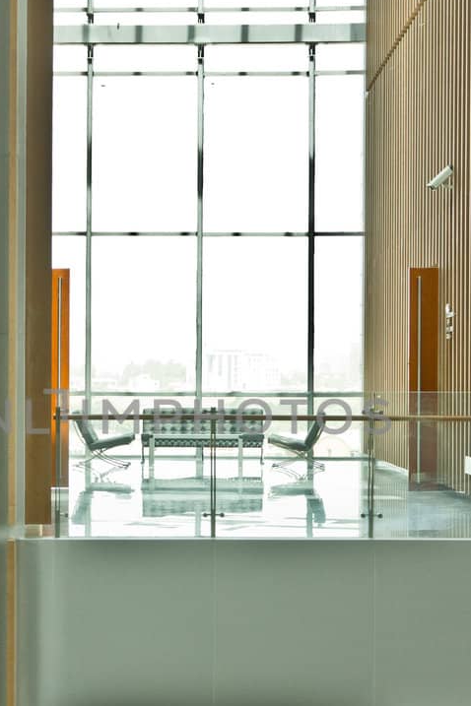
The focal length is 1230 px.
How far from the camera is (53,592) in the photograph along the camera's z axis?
24.8 feet

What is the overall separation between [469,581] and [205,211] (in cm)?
991

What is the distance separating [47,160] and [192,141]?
9079 millimetres

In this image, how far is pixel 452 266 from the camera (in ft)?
37.0

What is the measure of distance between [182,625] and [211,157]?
10.3m

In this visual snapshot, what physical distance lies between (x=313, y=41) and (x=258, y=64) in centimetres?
79

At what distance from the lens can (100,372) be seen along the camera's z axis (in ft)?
54.7

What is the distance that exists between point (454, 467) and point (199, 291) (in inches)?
349

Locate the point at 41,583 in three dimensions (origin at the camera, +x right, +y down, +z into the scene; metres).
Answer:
(-1.20, 1.44, 7.57)

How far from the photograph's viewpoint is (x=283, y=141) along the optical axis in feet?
56.3

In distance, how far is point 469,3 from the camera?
34.8 feet

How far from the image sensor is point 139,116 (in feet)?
55.8

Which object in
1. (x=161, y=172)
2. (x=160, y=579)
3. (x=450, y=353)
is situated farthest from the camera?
(x=161, y=172)

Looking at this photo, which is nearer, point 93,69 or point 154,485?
point 154,485

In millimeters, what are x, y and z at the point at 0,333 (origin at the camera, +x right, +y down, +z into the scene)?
(-1481, -124, 7712)

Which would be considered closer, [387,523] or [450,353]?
[387,523]

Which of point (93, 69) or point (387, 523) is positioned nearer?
point (387, 523)

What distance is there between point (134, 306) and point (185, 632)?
9.56 meters

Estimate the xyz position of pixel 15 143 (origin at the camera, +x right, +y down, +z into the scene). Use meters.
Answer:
(-1.38, -1.31, 7.71)

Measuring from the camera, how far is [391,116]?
587 inches

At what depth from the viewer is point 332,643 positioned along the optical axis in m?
7.70

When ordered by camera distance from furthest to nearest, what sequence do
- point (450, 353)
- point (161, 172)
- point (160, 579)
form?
point (161, 172) > point (450, 353) > point (160, 579)

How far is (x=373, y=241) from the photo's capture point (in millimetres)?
16322
